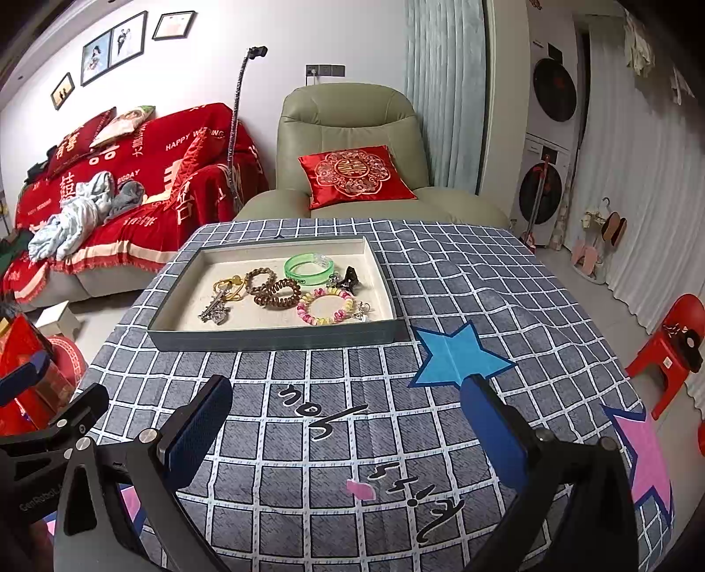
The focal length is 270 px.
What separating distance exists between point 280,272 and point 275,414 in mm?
236

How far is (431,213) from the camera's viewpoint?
0.873 metres

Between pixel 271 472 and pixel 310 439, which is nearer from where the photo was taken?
pixel 271 472

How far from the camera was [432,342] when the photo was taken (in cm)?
29.8

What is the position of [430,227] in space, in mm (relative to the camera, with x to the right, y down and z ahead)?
(188, -162, 563)

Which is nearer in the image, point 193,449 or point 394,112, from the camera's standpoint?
point 193,449

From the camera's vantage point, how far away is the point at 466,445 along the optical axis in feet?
0.643

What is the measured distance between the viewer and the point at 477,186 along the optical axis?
1.165 m

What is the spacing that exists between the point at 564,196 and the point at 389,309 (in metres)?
2.297

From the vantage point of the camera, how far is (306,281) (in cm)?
37.0

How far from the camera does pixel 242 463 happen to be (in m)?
0.184

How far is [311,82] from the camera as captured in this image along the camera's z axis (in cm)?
132.0

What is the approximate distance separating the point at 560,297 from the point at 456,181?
3.303 feet

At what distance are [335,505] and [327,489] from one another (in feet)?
0.049

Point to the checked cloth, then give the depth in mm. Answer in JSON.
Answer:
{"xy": [353, 440], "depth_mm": 207}

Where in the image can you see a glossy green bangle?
(309, 266)

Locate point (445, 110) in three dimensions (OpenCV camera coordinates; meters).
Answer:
(0.504, -0.956, 1.045)

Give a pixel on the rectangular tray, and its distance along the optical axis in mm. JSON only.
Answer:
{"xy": [273, 339], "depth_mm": 273}

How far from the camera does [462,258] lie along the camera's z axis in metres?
0.455

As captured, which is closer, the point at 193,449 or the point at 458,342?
the point at 193,449
